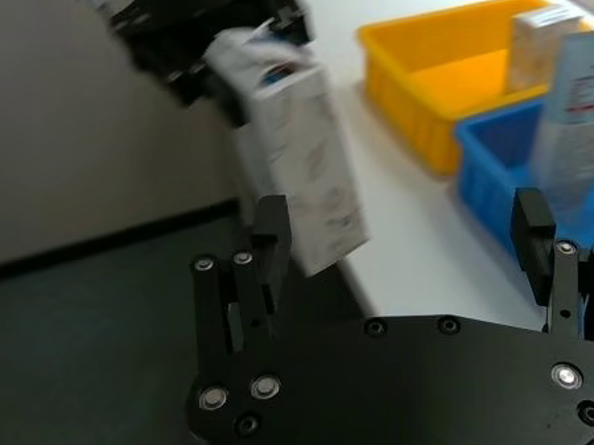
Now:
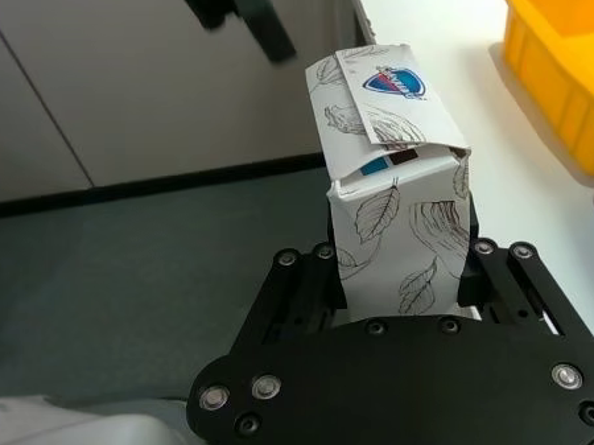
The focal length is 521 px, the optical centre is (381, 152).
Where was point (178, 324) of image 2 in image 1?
[77, 403]
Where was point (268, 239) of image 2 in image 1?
[166, 298]
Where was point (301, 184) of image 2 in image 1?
[194, 239]
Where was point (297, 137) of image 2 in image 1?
[185, 193]
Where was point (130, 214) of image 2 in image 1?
[5, 299]
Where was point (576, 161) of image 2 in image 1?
[430, 166]
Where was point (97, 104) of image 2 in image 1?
out of view
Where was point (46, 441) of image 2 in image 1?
out of view
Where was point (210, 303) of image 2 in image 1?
[110, 374]
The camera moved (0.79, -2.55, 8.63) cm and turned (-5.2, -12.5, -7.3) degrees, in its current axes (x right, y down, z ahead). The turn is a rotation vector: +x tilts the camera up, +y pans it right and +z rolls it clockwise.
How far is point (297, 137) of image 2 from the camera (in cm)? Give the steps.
Same point in image 1: (185, 193)
Lens distortion: small
With the camera's turn undone = (185, 193) rotated by (5.2, 12.5, 7.3) degrees = (306, 128)
Shift in x = 306 − 297 = 9 px, too small to triangulate
Estimated depth ≈ 127.7 cm
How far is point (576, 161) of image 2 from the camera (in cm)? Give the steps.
Same point in image 1: (430, 166)
Lens distortion: small
With the camera's turn undone = (430, 166) rotated by (5.2, 12.5, 7.3) degrees = (550, 132)
Shift in y = 132 − 161 = -29 px
Pixels from centre = 132 − 152 = -20 px
Depth = (focal length × move down − pixels from centre × move ahead) ÷ shift = (521 × (-2.55) − (-20) × 8.63) ÷ (-29) = (-1328.55 − (-172.6)) ÷ (-29) = -1155.95 ÷ (-29) = 39.9 cm
